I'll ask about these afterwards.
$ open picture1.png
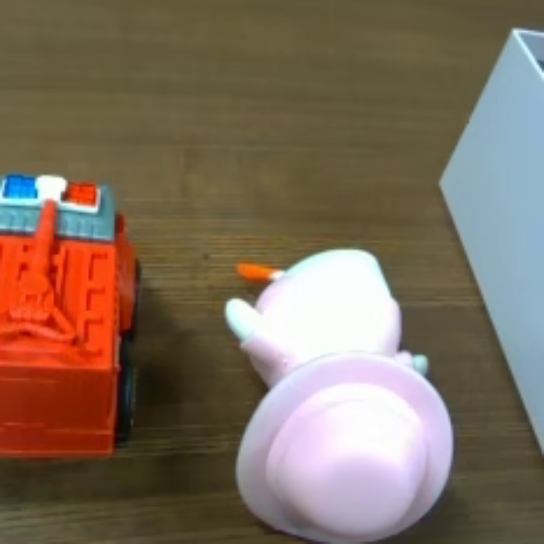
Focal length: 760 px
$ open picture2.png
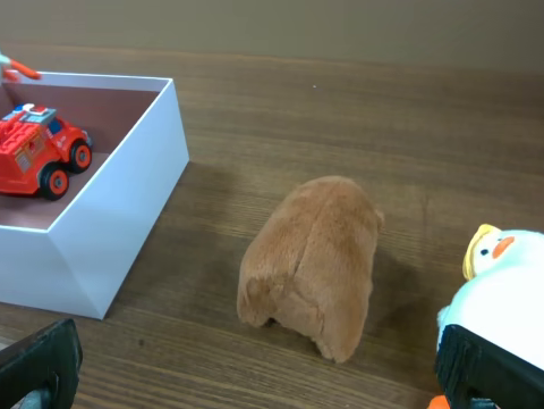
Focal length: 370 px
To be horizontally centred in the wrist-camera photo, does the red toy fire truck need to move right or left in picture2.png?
Right.
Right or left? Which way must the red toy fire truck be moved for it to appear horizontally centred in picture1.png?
Right.
